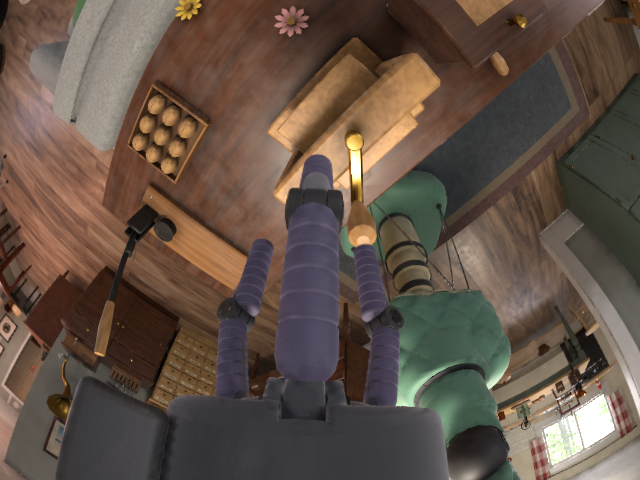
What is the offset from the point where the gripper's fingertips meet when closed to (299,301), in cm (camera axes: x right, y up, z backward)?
(-0.1, -1.4, 8.3)

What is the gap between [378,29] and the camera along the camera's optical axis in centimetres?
26.8

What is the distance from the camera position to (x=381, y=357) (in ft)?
0.315

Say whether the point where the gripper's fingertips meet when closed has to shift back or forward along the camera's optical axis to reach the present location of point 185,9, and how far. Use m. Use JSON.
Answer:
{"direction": "forward", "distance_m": 0.096}

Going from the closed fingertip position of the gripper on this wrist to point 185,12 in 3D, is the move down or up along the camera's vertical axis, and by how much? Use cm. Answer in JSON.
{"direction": "up", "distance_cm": 36.1}

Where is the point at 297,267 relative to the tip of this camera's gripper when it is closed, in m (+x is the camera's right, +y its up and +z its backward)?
(-0.002, -0.008, 0.077)

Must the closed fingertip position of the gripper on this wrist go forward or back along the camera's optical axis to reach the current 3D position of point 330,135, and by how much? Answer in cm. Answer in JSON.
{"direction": "forward", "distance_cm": 8.0}

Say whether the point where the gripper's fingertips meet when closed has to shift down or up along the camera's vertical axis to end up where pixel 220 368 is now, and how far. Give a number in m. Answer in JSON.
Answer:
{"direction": "down", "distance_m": 0.054}

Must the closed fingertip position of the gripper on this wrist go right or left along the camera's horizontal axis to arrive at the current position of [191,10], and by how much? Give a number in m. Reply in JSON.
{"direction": "left", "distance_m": 0.203}

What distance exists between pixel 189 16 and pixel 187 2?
31 millimetres

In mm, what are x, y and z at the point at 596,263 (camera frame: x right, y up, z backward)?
(1702, -145, -841)

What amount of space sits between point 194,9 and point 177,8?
34 mm

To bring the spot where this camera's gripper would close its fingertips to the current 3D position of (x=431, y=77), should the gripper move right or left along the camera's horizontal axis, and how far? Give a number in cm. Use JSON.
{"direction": "right", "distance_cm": 10.1}

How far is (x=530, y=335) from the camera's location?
214.6 centimetres

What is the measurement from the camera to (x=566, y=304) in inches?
71.52

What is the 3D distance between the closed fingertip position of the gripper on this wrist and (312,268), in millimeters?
79

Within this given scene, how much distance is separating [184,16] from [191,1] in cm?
2.9

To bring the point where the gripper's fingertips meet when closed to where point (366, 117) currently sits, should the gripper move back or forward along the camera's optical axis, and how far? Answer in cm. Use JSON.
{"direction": "forward", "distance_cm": 6.7}

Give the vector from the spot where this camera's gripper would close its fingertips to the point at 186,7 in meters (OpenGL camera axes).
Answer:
(-0.206, 0.363, -0.094)

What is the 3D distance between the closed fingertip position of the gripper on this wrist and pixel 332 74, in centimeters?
21.3
